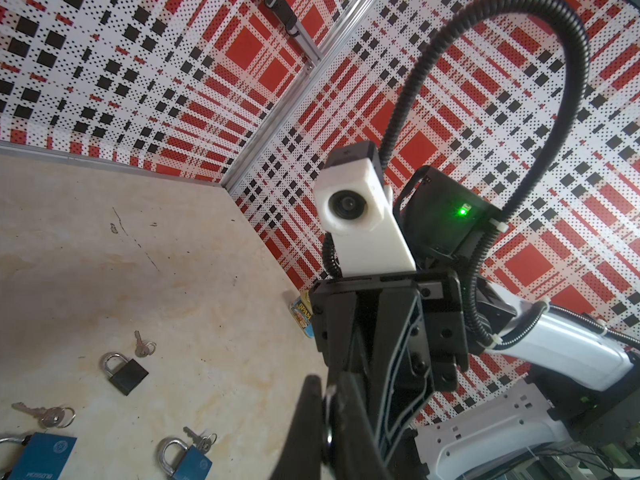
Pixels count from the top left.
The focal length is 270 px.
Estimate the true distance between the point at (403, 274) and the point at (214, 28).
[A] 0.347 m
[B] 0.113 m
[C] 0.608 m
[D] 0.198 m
[C] 0.608 m
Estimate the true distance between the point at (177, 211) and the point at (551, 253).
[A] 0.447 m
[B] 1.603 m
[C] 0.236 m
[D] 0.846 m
[D] 0.846 m
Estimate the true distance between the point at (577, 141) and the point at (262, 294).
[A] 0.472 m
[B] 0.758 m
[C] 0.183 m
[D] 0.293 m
[B] 0.758 m
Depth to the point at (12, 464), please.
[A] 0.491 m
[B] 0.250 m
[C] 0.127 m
[B] 0.250 m
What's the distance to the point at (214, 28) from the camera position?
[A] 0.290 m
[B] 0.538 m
[B] 0.538 m
